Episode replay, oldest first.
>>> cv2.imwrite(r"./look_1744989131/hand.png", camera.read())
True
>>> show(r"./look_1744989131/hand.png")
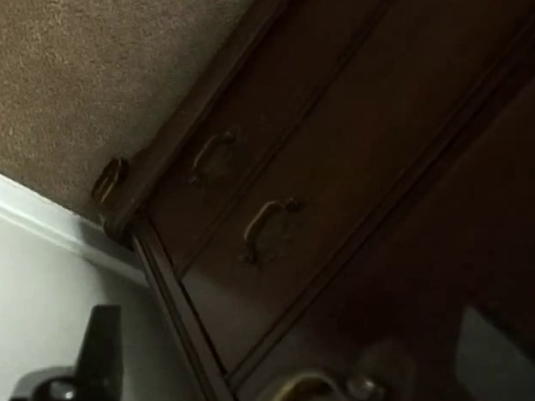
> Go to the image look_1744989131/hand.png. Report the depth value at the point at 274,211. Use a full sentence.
The distance from the camera to the point at 274,211 is 57.5 cm.
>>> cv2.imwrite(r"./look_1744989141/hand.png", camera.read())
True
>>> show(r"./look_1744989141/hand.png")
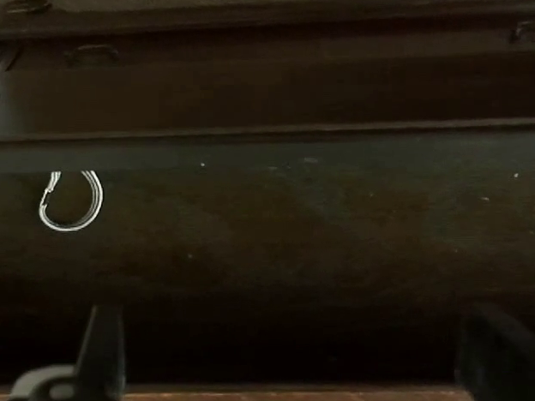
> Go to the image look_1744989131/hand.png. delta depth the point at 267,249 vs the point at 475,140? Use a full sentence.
The range offset of the point at 267,249 beyond the point at 475,140 is 10.3 cm.
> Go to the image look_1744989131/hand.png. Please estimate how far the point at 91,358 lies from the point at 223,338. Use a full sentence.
The Euclidean distance from the point at 91,358 to the point at 223,338 measures 42.8 cm.
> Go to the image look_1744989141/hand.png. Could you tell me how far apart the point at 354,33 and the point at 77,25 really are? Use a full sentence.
The real-world distance between the point at 354,33 and the point at 77,25 is approximately 39.5 cm.
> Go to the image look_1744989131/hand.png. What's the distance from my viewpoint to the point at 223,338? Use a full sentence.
The photo places the point at 223,338 at a depth of 54.1 cm.
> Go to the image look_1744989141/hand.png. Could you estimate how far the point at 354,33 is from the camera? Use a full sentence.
The camera is separated from the point at 354,33 by 93.4 cm.
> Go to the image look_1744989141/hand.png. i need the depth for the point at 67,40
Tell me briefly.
The point at 67,40 sits 88.3 cm from the camera.
